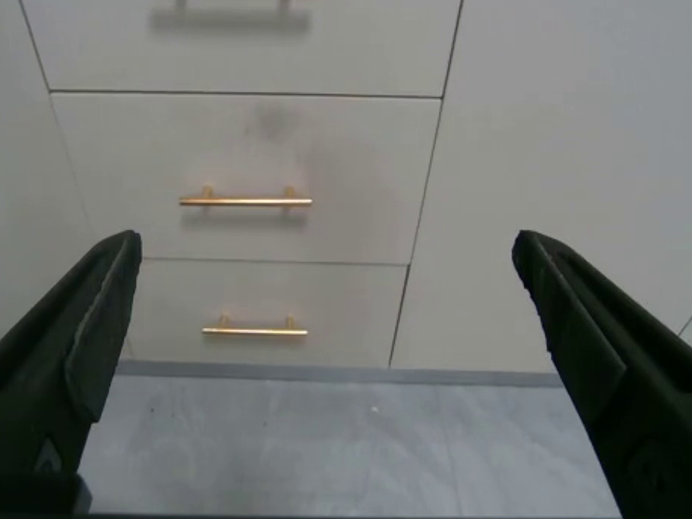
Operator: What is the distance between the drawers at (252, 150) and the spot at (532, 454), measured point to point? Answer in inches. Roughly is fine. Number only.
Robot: 27
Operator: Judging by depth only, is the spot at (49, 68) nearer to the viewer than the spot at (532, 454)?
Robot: Yes.
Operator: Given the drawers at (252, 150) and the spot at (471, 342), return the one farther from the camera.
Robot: spot at (471, 342)
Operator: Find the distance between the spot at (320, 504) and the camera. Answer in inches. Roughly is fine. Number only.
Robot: 29
